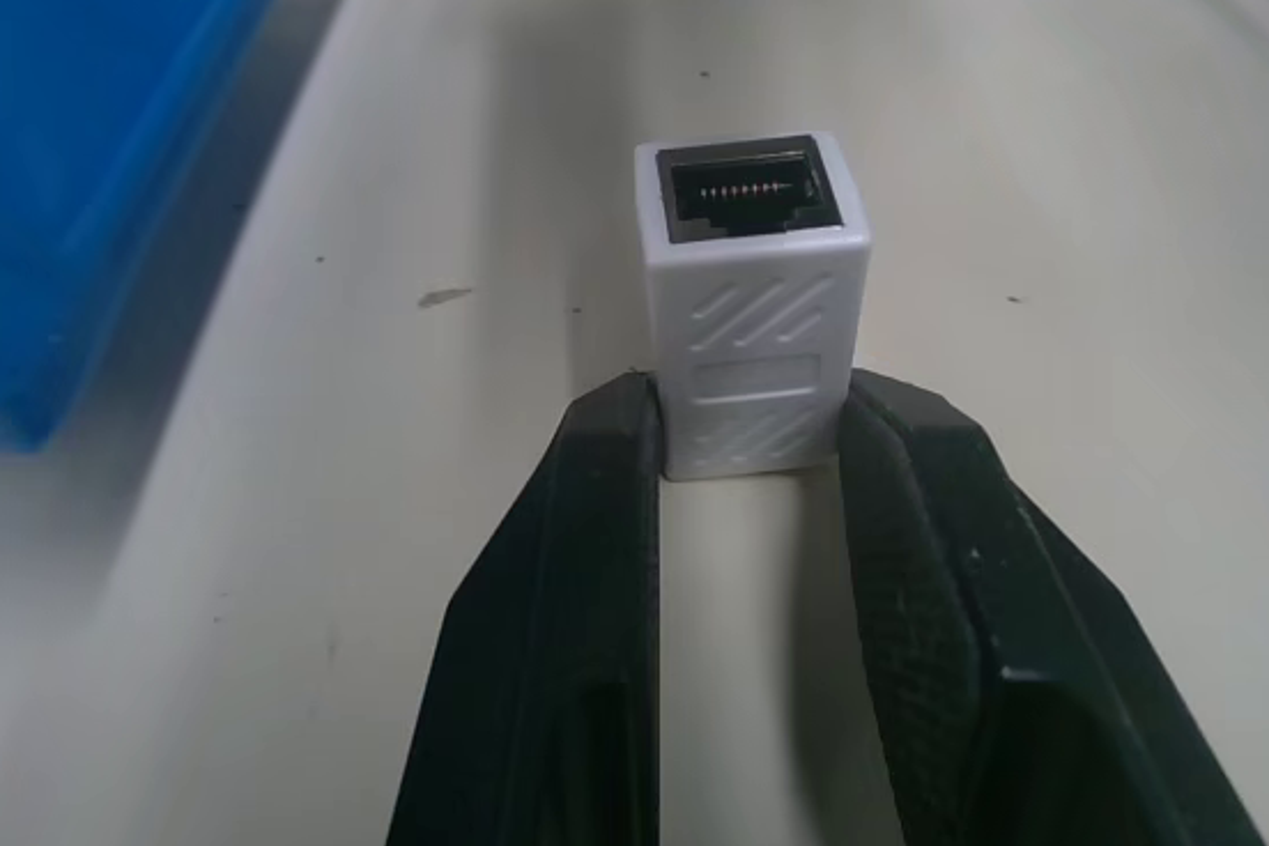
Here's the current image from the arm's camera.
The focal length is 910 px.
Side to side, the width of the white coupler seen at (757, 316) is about 2.0 cm.
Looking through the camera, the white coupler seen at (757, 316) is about 8.6 cm away.
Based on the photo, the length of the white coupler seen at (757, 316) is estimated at 3.6 cm.
